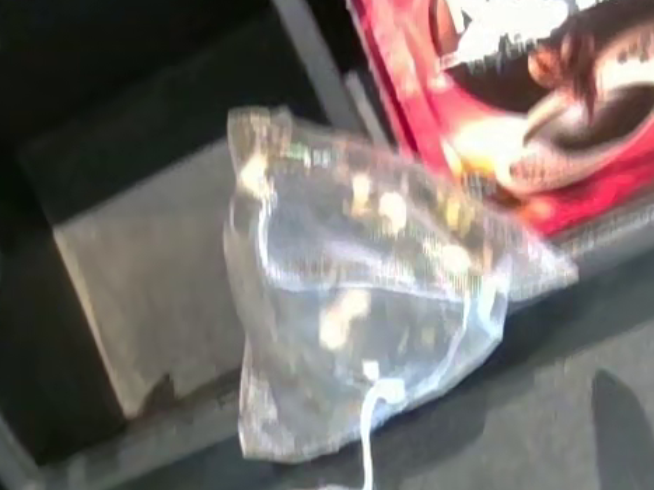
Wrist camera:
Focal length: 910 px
- the spot at pixel (x=514, y=447) / the tea bag at pixel (x=352, y=287) distance: 0.101 meters
- depth of the tea bag at pixel (x=352, y=287): 0.129 meters
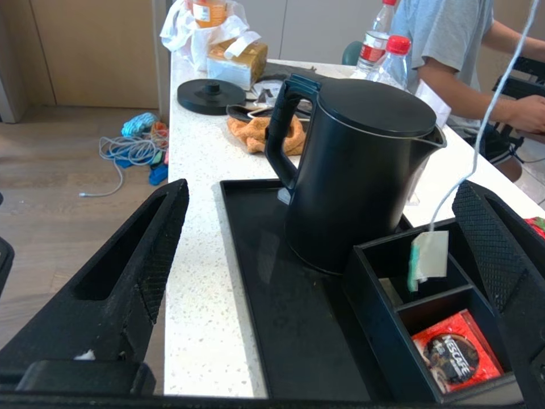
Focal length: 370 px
- the spot at pixel (x=89, y=84) / the kettle at pixel (x=361, y=171) distance: 2.330 meters
- depth of the kettle at pixel (x=361, y=171): 0.347 meters
